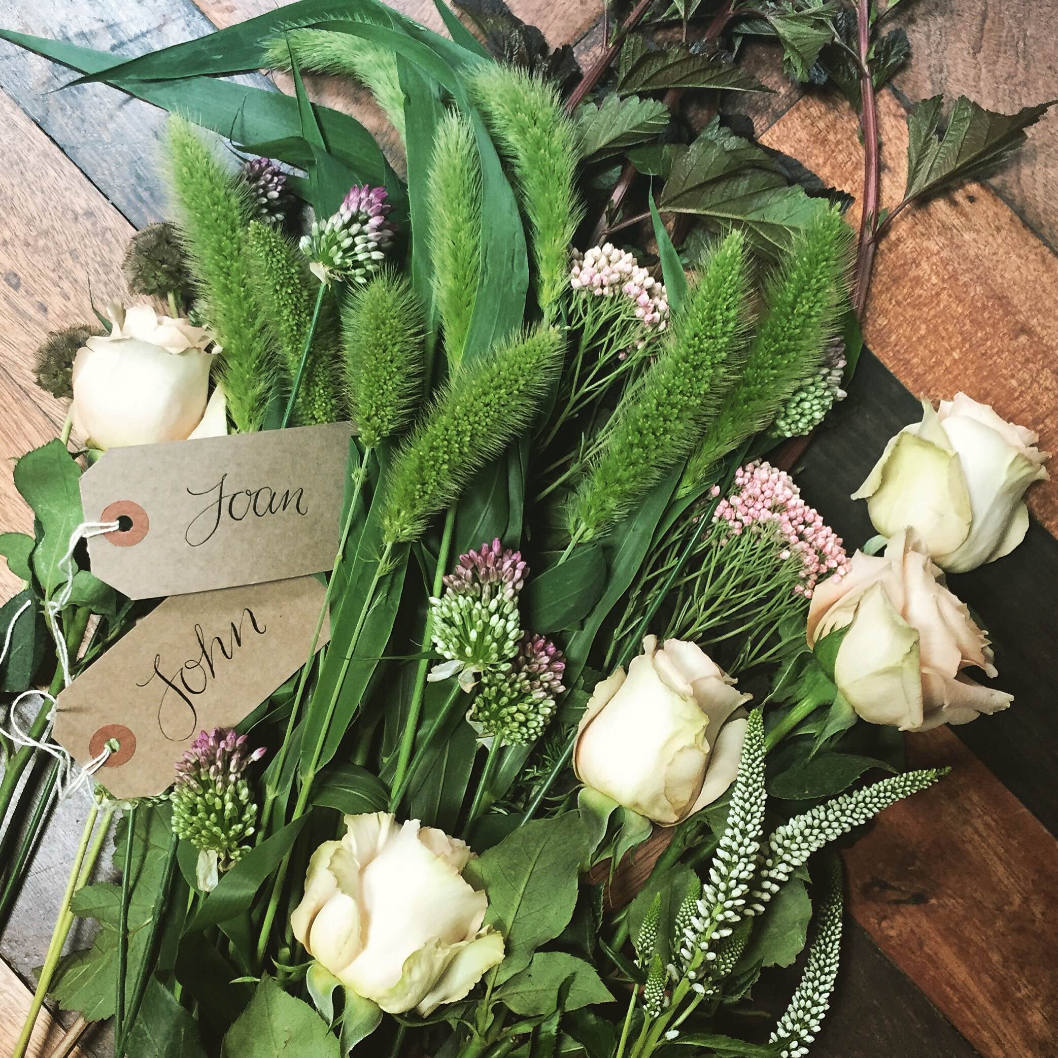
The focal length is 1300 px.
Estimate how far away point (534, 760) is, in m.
0.457
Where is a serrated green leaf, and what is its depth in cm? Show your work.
Pixel: (531, 886)
Endpoints: (497, 983), (558, 816)
Apparent size = √((558 − 497)² + (983 − 816)²) = 178 px
Physical size ≈ 5.7 cm
Depth = focal length × physical size / apparent size = 1300 × 5.7 / 178 = 41.6 cm
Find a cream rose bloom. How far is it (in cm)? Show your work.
Pixel: (396, 915)
Endpoints: (324, 843), (472, 987)
Apparent size = √((472 − 324)² + (987 − 843)²) = 206 px
Physical size ≈ 6.2 cm
Depth = focal length × physical size / apparent size = 1300 × 6.2 / 206 = 39.1 cm
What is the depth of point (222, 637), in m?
0.439
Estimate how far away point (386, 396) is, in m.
0.396
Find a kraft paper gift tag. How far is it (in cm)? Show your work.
Pixel: (218, 509)
Endpoints: (89, 539), (343, 486)
Apparent size = √((343 − 89)² + (539 − 486)²) = 259 px
Physical size ≈ 8.4 cm
Depth = focal length × physical size / apparent size = 1300 × 8.4 / 259 = 42.2 cm
